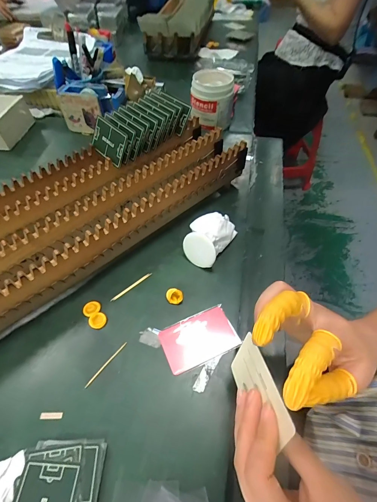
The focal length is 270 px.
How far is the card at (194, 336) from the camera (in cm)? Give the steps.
Endpoints: (165, 356), (230, 323)
Real size ≈ 8.8 cm
Size in the image = √((230 − 165)² + (356 − 323)²) = 73 px
Distance from the camera = focal length × real size ÷ size in the image = 270 × 8.8 ÷ 73 = 32.5 cm
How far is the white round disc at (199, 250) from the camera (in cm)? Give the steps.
Endpoints: (200, 233), (200, 267)
Real size ≈ 4.8 cm
Size in the image = 267 − 233 = 34 px
Distance from the camera = focal length × real size ÷ size in the image = 270 × 4.8 ÷ 34 = 38.1 cm
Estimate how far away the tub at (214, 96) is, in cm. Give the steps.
Endpoints: (212, 69), (212, 128)
Real size ≈ 13.5 cm
Size in the image = 128 − 69 = 59 px
Distance from the camera = focal length × real size ÷ size in the image = 270 × 13.5 ÷ 59 = 61.8 cm
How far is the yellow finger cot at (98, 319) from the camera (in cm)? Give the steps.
Endpoints: (88, 321), (107, 321)
Real size ≈ 2.4 cm
Size in the image = 107 − 88 = 19 px
Distance from the camera = focal length × real size ÷ size in the image = 270 × 2.4 ÷ 19 = 34.1 cm
